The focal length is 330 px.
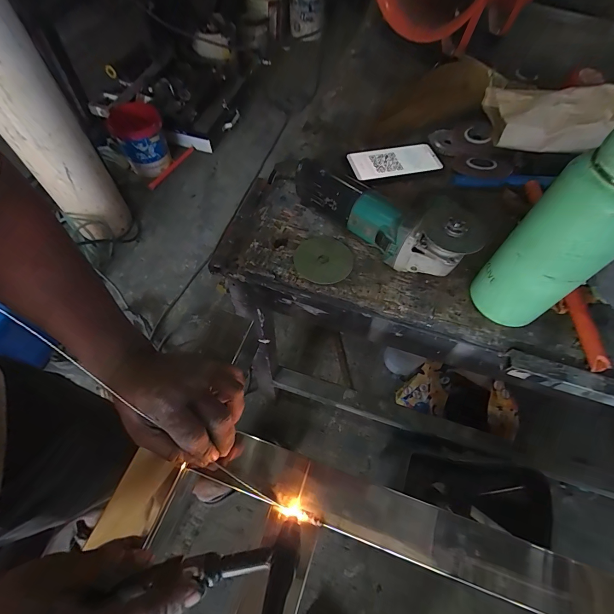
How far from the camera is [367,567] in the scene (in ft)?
2.887

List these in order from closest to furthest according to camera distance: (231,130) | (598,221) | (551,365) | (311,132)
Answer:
(598,221) < (551,365) < (311,132) < (231,130)

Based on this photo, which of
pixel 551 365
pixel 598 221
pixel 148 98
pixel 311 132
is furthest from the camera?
pixel 148 98

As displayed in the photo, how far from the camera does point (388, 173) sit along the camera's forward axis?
21.08 inches

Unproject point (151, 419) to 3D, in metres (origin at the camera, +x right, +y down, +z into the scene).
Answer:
(-0.137, 0.099, 0.295)

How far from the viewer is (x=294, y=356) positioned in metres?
1.144

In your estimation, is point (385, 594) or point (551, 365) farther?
point (385, 594)

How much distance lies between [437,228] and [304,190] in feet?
0.635

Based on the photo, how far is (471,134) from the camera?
584 mm

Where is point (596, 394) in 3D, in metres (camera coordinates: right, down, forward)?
(0.343, 0.104, 0.397)

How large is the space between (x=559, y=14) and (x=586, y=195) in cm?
100.5

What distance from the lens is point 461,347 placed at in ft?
1.461

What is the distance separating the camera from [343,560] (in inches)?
35.09

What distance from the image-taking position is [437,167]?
1.820ft

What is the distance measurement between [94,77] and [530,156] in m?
1.621

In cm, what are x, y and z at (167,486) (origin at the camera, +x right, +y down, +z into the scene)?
(-24.6, 31.8, 59.2)

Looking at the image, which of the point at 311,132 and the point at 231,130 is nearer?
the point at 311,132

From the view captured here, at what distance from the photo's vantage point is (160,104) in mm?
1473

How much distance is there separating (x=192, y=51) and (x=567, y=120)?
1662 mm

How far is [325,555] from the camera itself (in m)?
0.899

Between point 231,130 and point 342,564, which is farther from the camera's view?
point 231,130

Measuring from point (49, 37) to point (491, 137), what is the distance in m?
1.539

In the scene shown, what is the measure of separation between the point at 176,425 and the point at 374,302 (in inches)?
10.95
